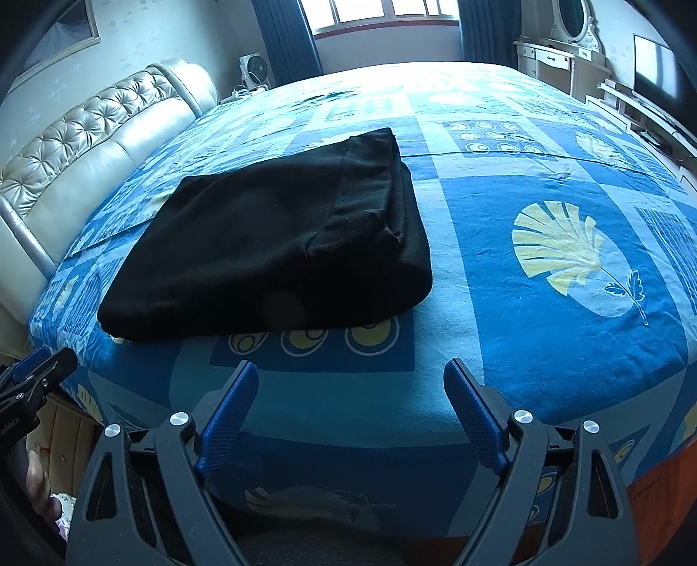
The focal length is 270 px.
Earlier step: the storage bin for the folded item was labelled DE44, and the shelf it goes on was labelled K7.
Estimate depth: the bedspread at (x=544, y=261). I need it in m.
Depth: 0.159m.
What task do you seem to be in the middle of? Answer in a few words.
Folding or handling black fabric
Does the camera see the point at (x=490, y=194) at a greater distance than the point at (x=513, y=280)? (Y/N)
Y
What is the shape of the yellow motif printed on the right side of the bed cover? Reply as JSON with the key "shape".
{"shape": "fan-like leaf"}
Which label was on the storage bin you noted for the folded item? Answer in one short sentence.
The storage bin was labelled DE44.
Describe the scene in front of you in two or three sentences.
A large bed with a blue patterned cover fills most of the view, and a folded black cloth item lies on top of it. A padded headboard is on the left, while a window with dark blue curtains is at the far end and a screen and white furniture are on the right. The two jaws of a gripper with blue pads reach in from the bottom.
